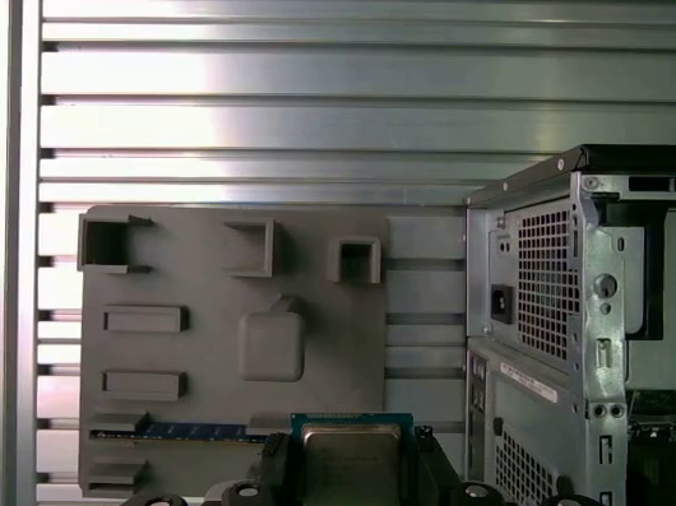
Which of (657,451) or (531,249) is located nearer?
(531,249)

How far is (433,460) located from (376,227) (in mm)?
249

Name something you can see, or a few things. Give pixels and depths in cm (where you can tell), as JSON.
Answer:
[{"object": "grey block", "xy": [235, 328]}, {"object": "cpu", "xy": [351, 481], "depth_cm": 14.8}]

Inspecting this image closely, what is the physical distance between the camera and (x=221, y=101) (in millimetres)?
369

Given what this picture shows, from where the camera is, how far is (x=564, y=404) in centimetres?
21.7

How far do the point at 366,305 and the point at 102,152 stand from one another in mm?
225

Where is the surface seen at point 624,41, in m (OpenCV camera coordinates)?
(0.213, -0.158, 0.379)

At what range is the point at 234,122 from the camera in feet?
1.210

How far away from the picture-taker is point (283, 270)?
0.361 metres

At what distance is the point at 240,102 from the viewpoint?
0.370 meters

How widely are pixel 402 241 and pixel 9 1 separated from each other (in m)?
0.340

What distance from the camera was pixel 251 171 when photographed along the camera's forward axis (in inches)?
14.53

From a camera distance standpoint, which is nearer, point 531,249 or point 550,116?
point 531,249

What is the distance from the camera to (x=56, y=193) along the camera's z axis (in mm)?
365

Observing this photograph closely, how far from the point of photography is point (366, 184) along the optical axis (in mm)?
371

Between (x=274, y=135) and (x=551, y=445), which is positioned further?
(x=274, y=135)

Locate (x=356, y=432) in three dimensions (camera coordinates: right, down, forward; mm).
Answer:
(5, 53, 149)

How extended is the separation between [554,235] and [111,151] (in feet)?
1.002
